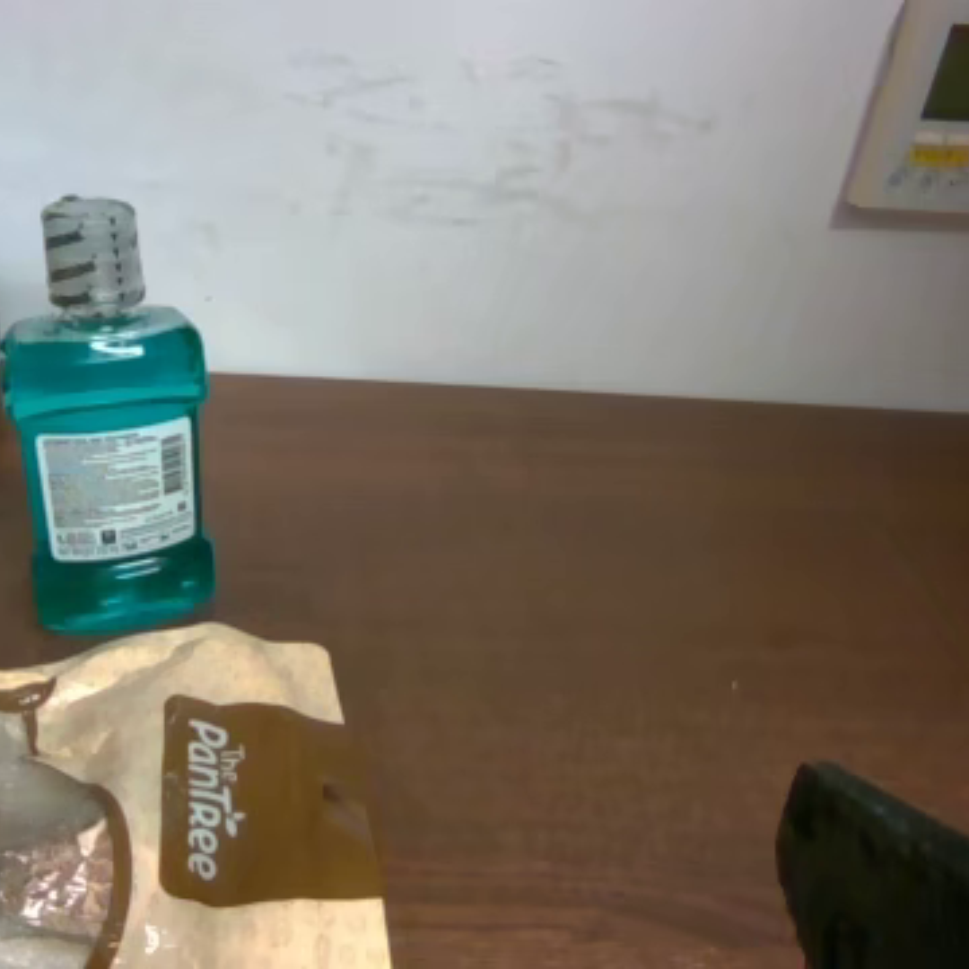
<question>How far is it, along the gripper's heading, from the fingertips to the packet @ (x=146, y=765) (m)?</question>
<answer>0.142 m</answer>
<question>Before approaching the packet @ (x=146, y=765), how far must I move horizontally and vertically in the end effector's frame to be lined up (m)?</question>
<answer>0.068 m to the left, 0.126 m down</answer>
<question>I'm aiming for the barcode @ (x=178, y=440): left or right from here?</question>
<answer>Left</answer>
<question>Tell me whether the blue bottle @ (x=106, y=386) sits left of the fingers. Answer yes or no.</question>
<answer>Yes</answer>
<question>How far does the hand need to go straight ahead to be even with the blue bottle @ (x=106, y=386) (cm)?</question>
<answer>23.3 cm</answer>
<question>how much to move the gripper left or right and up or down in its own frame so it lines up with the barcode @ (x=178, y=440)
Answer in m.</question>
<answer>0.073 m to the left, 0.057 m down</answer>
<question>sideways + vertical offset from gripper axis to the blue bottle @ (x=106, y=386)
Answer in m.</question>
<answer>0.094 m to the left, 0.030 m down</answer>
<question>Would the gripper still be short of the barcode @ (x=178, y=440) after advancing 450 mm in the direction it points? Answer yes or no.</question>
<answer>No</answer>
